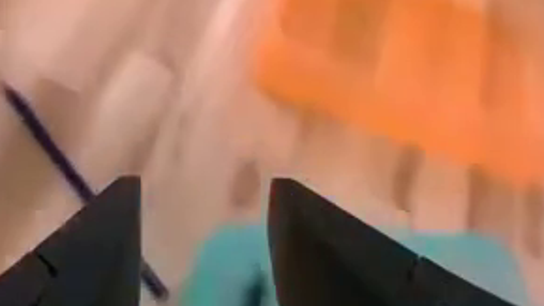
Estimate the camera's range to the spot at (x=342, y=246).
8.2 cm

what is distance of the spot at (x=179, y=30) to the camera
44.1 cm

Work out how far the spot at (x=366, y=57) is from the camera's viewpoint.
50.1 cm

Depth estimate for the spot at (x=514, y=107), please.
53.8 cm

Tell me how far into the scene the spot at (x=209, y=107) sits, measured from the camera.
42.2 cm

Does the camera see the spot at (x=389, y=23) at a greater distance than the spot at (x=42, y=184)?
yes

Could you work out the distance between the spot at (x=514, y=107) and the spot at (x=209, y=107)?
26.6 cm

